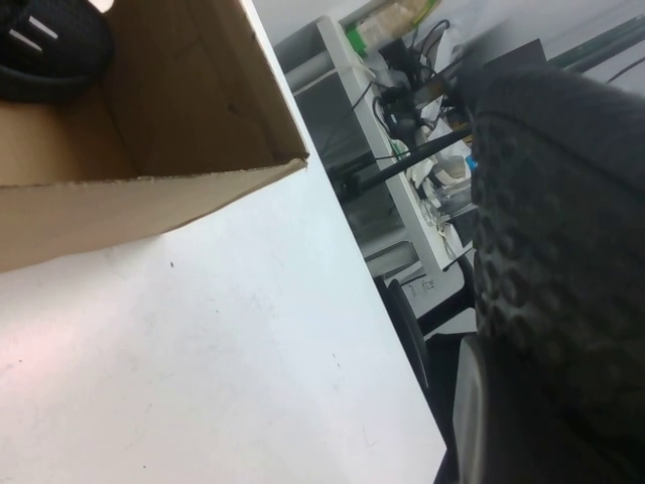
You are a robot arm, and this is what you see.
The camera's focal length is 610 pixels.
farther one between the studded sole located at column 555, row 203 and the box located at column 151, row 203:
the box
camera proximity point column 334, row 230 vs point column 291, row 62:
point column 334, row 230
viewer distance to point column 132, row 366:
367 mm
deeper object, point column 45, row 350 vs point column 429, row 434:
point column 429, row 434
viewer distance to point column 603, row 263:
88 mm
